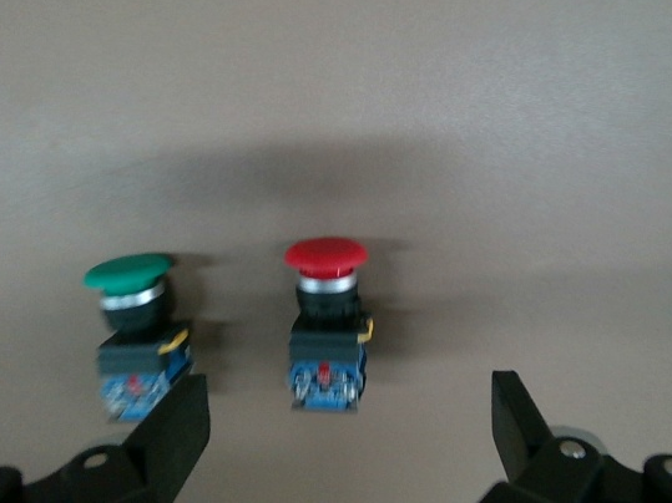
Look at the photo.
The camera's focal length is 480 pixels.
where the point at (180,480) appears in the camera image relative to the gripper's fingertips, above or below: Below
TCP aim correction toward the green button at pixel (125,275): Left: 10.9 cm; up: 2.0 cm
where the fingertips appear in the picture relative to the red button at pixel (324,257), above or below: Below
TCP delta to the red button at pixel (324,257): Left: 1.5 cm; up: 3.0 cm; forward: 6.1 cm
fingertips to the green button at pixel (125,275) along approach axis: 6.4 cm
